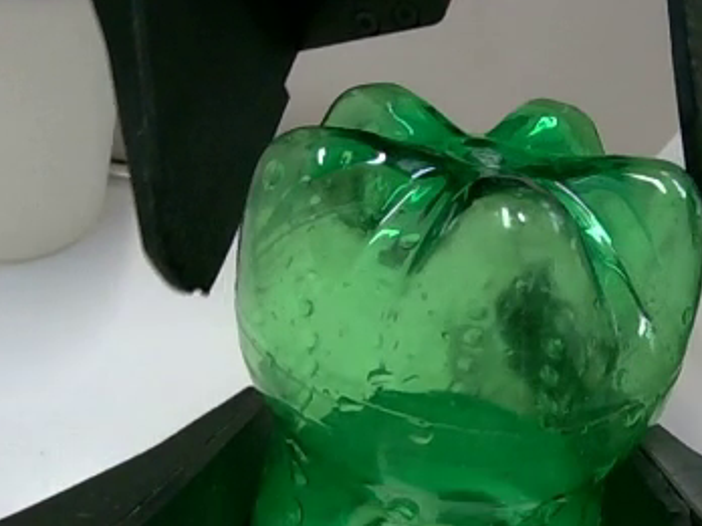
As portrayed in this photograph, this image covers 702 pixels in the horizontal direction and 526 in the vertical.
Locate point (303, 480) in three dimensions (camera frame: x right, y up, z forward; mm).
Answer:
(-6, -30, 109)

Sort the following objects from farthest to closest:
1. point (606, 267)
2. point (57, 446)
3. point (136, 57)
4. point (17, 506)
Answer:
point (57, 446)
point (17, 506)
point (136, 57)
point (606, 267)

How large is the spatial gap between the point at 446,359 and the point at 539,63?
0.728 meters

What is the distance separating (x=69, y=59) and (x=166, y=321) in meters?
0.206

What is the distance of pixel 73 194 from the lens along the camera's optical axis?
0.645 m

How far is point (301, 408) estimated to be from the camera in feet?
0.327

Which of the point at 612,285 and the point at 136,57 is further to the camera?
the point at 136,57

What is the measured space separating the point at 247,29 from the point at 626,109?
0.704m

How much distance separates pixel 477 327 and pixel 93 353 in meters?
0.563

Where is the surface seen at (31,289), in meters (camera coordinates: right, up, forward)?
(-0.240, -0.021, 0.637)

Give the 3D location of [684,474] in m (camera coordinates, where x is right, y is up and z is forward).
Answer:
(0.041, -0.026, 0.091)

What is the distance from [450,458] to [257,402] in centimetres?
5.4

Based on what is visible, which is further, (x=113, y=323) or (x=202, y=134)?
(x=113, y=323)

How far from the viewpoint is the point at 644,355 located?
93 mm

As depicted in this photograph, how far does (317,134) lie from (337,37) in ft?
0.328

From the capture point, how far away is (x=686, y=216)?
3.77 inches

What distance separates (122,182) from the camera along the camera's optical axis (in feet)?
2.439

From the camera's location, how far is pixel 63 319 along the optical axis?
624mm

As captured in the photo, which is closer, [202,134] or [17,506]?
[202,134]

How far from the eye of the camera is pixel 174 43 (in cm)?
14.7

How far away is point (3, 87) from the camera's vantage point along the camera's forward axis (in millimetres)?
540

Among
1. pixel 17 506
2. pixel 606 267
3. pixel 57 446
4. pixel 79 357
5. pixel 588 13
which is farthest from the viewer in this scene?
pixel 588 13

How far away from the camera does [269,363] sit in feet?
0.328
